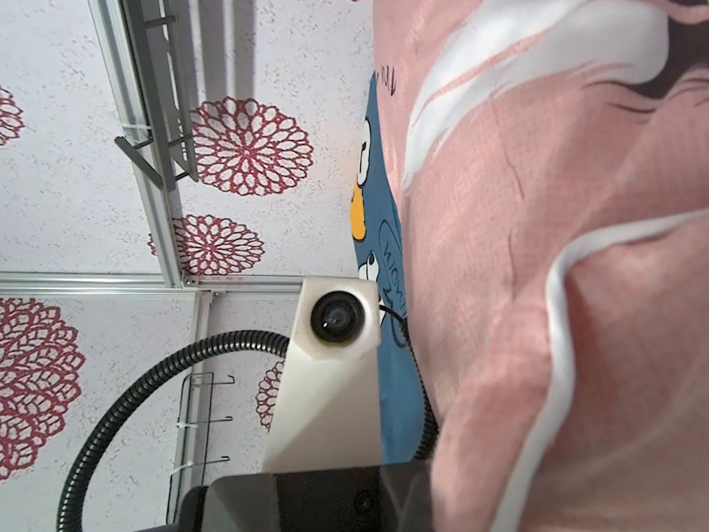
Query: Please report the distance between the lens and point x=24, y=129. No need to be exact.
Result: 733 millimeters
Query: Checking: how far is point x=367, y=526 from my camera right now? No need to be exact.
Result: 170 millimeters
Query: depth of point x=302, y=315
No need to be exact.
Result: 194 millimeters
Query: Point x=266, y=482 — depth? No need to be exact.
Result: 159 millimeters
Query: Which has the lower depth value, point x=157, y=52 or point x=331, y=75?
Result: point x=157, y=52
